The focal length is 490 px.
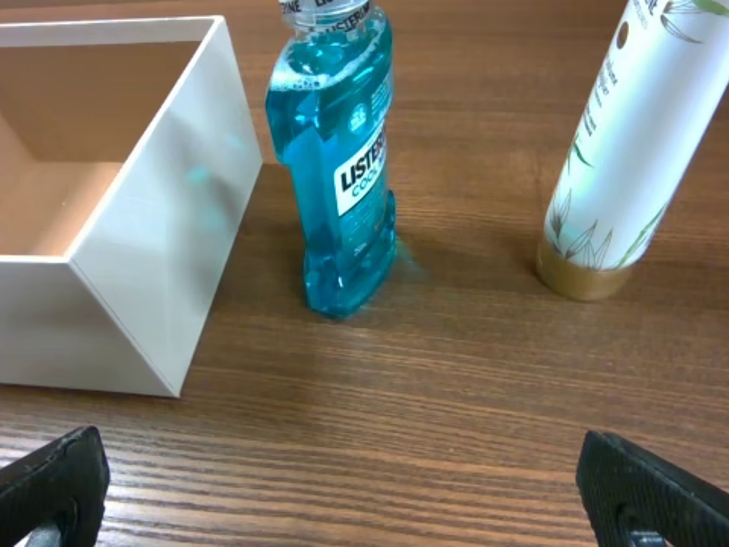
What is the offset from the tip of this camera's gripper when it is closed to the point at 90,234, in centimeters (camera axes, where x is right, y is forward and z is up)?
(-9.4, 7.4, 4.8)

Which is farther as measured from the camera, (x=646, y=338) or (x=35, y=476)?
(x=646, y=338)

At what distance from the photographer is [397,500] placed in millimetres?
202

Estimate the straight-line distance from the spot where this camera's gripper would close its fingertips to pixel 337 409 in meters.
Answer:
0.137

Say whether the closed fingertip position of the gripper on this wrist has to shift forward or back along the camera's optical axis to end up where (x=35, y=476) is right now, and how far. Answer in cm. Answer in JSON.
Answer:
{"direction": "back", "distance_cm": 2.3}

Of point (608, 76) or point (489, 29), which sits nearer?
point (608, 76)

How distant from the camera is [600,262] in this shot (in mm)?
236

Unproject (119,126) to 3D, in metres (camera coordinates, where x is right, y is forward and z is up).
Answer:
(-0.171, 0.338, 0.102)

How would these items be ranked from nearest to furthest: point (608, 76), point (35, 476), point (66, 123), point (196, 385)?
point (35, 476), point (608, 76), point (196, 385), point (66, 123)

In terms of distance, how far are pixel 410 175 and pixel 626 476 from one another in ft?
0.890

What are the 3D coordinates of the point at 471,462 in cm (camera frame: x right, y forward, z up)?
(4.5, 21.0, -8.0)

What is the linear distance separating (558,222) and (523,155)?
0.381 feet

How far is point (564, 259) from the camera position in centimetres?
24.6

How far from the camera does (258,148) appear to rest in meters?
0.363

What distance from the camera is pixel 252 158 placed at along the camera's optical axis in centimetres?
33.0

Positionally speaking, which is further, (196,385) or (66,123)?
(66,123)

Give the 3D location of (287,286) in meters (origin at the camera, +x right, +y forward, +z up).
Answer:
(-0.043, 0.277, -0.007)

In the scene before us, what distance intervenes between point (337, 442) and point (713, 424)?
0.535ft

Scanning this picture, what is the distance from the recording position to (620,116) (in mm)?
188

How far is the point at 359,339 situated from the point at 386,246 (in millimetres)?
51

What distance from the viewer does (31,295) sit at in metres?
0.175

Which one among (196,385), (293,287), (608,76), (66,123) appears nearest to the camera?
(608,76)

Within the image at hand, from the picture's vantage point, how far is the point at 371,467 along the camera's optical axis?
0.691ft

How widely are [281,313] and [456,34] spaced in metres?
0.341

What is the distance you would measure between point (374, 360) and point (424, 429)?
42 mm

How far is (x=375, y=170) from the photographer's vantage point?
216 mm

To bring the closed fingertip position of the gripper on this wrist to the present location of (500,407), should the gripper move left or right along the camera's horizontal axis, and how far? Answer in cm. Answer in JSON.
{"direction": "right", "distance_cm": 6.4}
